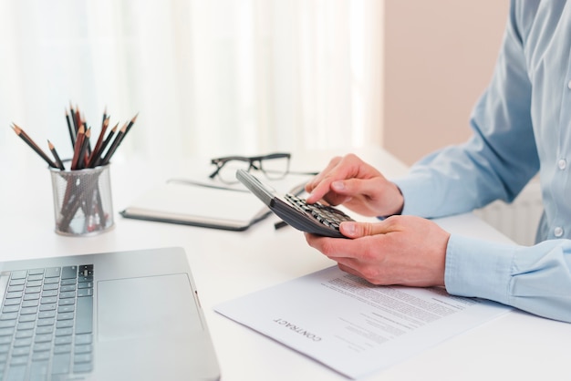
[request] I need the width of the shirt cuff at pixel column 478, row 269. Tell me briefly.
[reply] About 0.2 feet.
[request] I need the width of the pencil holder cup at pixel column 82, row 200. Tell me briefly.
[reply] About 0.3 feet.
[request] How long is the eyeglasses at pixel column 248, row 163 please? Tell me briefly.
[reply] Around 0.5 feet, longest side.
